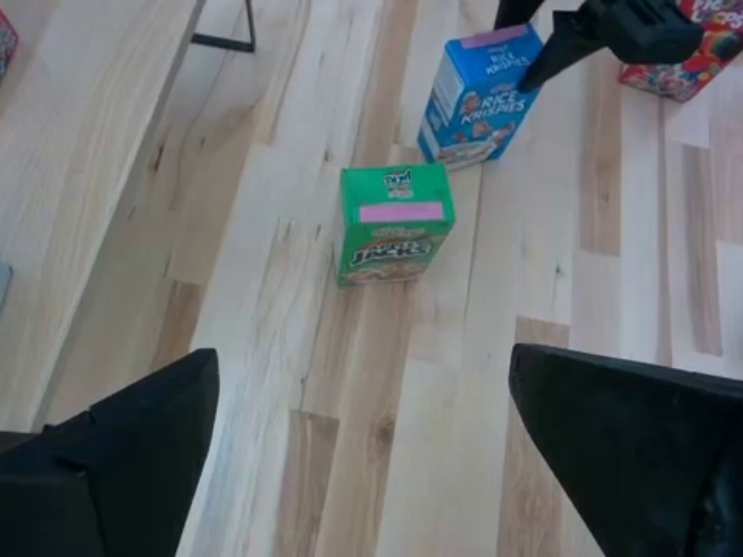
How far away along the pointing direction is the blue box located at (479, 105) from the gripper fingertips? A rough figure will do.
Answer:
about 31 centimeters
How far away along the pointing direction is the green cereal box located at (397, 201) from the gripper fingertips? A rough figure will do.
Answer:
about 23 centimeters
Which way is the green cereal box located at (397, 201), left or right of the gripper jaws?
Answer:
right
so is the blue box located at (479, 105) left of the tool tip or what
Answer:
no
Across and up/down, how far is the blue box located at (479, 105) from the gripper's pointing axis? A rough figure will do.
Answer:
right: 11 centimeters, up: 5 centimeters
